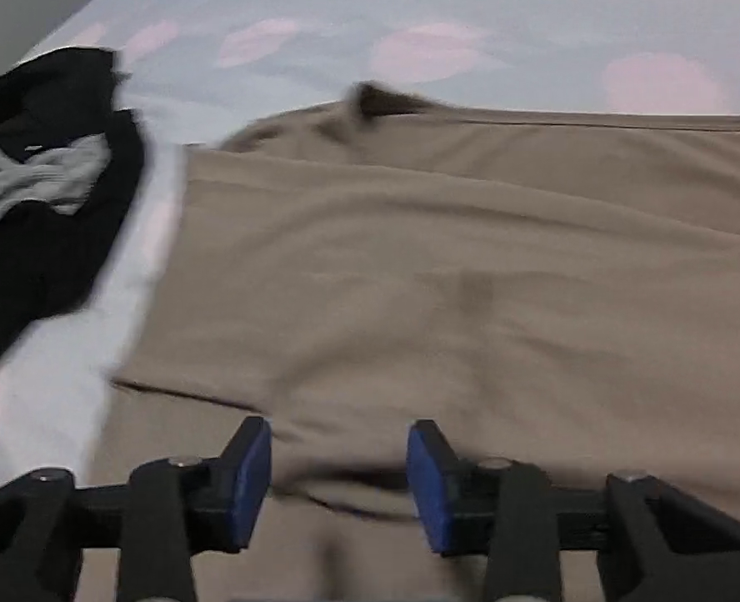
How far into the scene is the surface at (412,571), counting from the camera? 0.197m from the camera.
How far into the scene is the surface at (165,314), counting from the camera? 0.286m from the camera.
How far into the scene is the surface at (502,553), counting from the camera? 0.070m from the camera.
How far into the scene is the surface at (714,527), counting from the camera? 0.072m from the camera.
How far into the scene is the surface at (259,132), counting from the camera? 0.348m from the camera.
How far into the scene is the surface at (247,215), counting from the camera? 0.300m from the camera.
